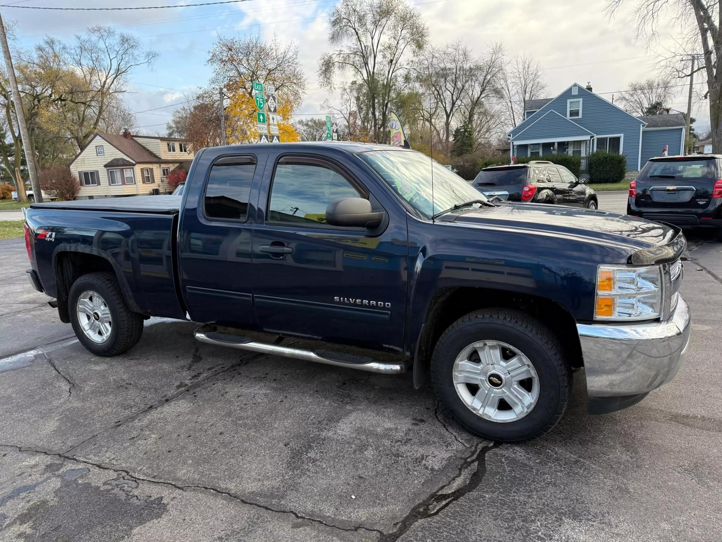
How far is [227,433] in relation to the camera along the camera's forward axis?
3.38 m

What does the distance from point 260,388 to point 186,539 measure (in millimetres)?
1720

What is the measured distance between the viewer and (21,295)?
804 cm

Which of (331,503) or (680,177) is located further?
(680,177)

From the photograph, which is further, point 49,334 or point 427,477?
point 49,334

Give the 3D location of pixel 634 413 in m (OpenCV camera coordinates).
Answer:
(1.88, 0.98, 3.46)

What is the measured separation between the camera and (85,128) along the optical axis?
2077 inches

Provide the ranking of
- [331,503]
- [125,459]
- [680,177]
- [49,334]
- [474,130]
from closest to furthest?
1. [331,503]
2. [125,459]
3. [49,334]
4. [680,177]
5. [474,130]

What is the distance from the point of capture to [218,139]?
41406 millimetres

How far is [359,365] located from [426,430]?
2.01 feet

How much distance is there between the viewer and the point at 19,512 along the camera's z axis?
2.65 meters

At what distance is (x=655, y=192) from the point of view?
371 inches

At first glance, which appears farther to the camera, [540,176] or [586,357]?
[540,176]

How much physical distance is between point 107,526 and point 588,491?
2.48 meters

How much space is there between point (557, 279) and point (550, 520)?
1.24 metres

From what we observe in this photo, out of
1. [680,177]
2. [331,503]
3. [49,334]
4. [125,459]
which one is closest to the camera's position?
[331,503]

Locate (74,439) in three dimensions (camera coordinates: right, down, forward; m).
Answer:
(-1.93, 1.13, 3.40)

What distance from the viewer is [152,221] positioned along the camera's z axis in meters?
4.29

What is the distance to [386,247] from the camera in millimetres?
3285

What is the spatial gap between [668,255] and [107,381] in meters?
4.34

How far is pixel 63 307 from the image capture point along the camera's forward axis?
5.12m

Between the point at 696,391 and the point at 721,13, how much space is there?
23478 mm

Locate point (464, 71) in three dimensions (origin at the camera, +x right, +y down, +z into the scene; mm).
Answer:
(11193, -21624, 54531)
